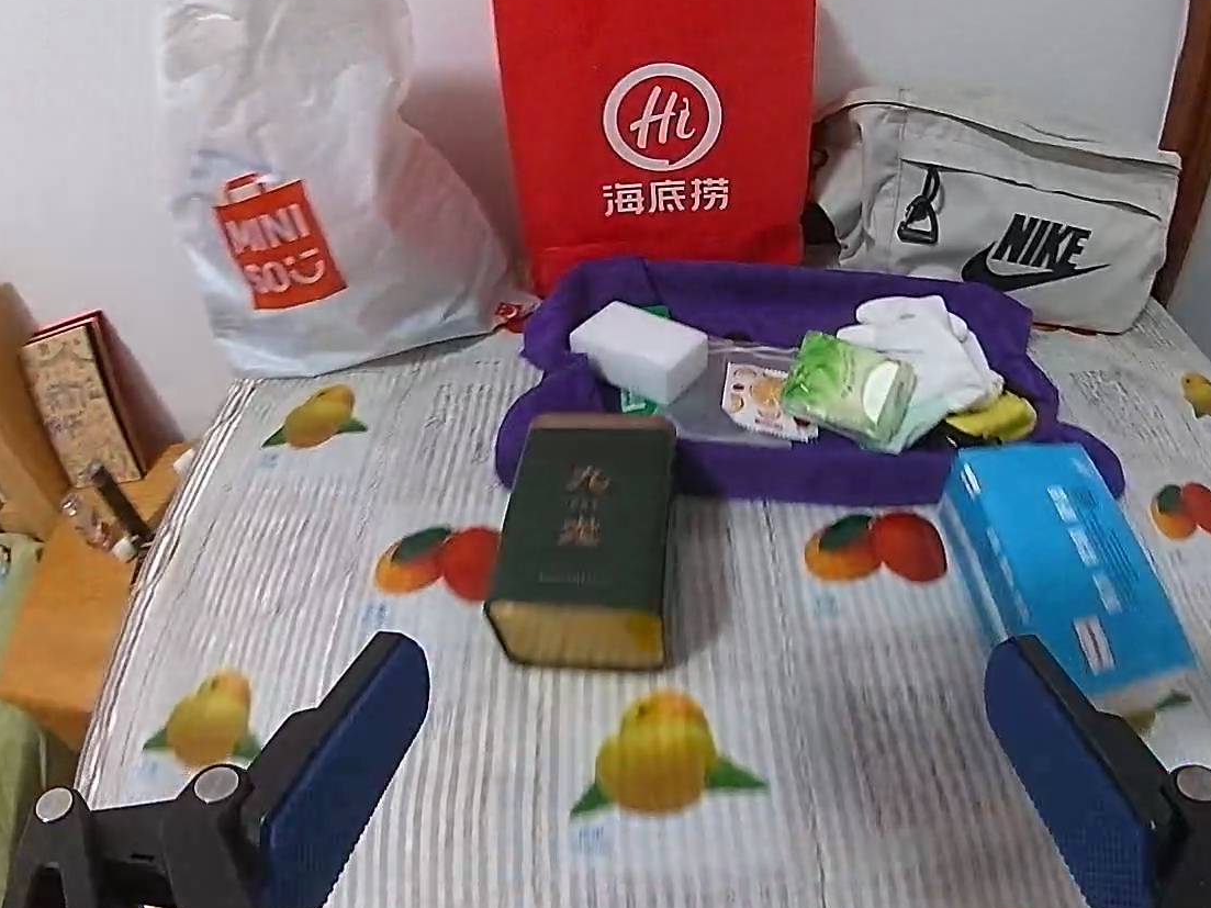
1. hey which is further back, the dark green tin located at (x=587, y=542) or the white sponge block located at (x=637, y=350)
The white sponge block is farther.
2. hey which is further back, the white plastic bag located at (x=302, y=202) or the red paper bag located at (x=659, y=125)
The red paper bag is farther.
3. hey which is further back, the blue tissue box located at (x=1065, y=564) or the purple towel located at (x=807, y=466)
The purple towel is farther.
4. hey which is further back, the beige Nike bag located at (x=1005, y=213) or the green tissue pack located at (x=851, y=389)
The beige Nike bag is farther.
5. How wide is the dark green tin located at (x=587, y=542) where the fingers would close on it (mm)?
Just about 79 mm.
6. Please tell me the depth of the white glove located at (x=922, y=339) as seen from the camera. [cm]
Maybe 42.4 cm.
